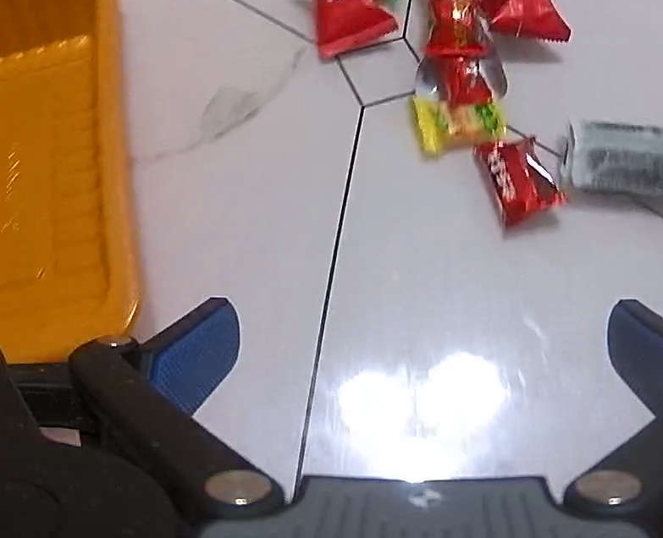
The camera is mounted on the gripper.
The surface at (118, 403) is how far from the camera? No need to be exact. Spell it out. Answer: Eighty-four millimetres
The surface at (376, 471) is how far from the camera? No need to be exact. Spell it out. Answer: Two hundred fifty-five millimetres
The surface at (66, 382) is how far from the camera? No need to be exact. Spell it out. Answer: Ninety-six millimetres
